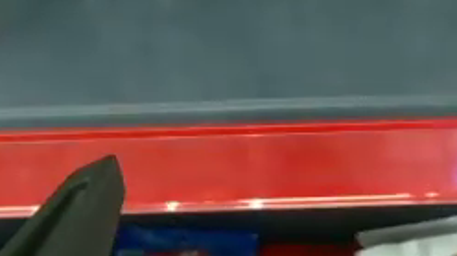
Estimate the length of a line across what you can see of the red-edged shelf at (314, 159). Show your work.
Real span ≈ 3.8 cm
Edges: (313, 125), (316, 206)
Span in the image = √((316 − 313)² + (206 − 125)²) = 81 px
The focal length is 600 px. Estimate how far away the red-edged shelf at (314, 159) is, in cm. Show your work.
Distance from the camera = focal length × real span / span in the image = 600 × 3.8 / 81 = 28.1 cm
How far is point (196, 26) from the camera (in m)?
0.34
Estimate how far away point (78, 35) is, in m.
0.34
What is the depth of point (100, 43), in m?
0.33
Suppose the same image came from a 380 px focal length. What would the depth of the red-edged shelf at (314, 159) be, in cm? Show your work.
Distance from the camera = focal length × real span / span in the image = 380 × 3.8 / 81 = 17.8 cm
